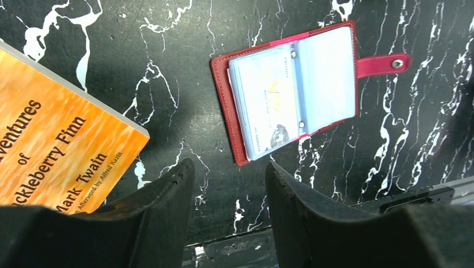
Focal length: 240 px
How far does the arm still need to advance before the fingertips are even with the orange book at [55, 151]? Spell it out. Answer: ten millimetres
